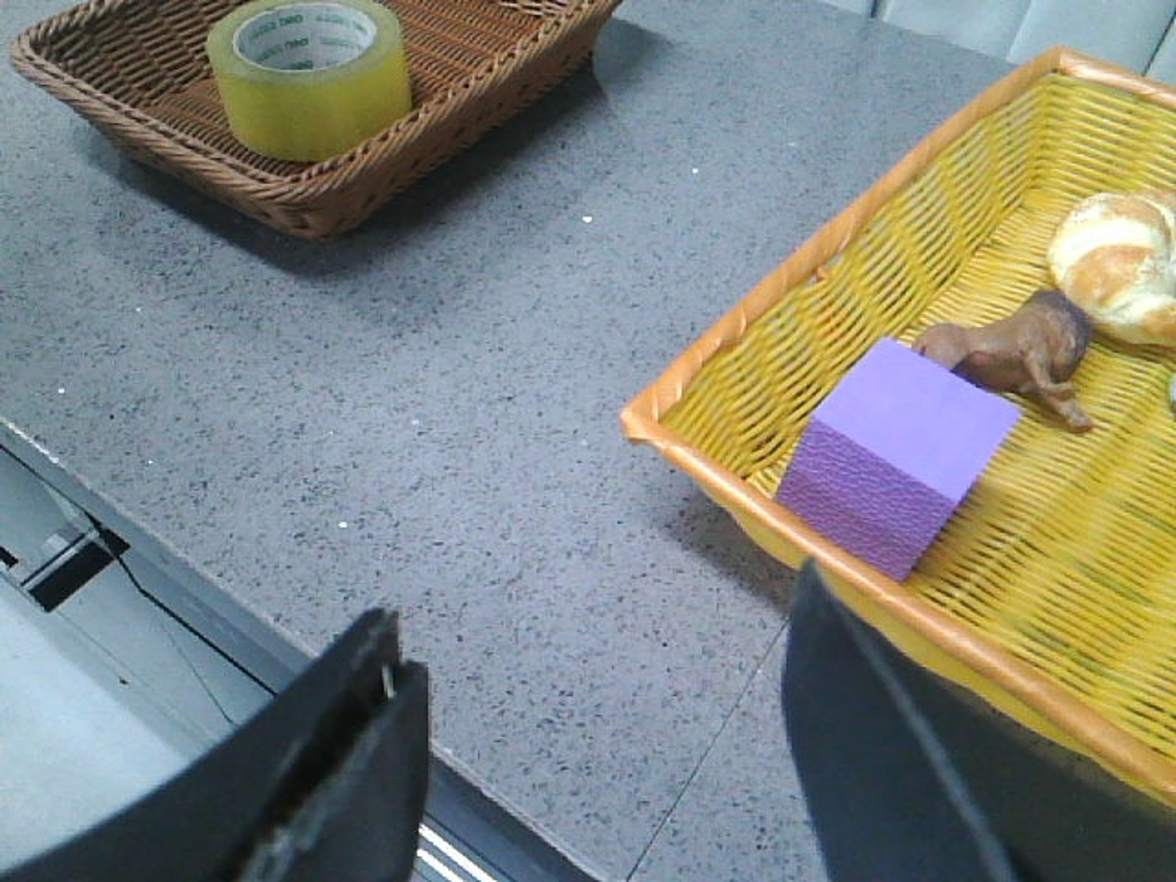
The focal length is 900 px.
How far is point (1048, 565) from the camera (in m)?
0.375
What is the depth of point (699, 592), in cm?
37.2
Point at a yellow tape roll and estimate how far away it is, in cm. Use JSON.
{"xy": [313, 74], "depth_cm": 49.6}
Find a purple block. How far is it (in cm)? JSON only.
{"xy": [904, 436], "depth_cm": 33.3}
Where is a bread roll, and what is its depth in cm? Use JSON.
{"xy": [1112, 256], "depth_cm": 44.0}
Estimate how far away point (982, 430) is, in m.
0.337
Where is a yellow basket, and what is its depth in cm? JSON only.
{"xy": [1039, 601], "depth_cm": 36.3}
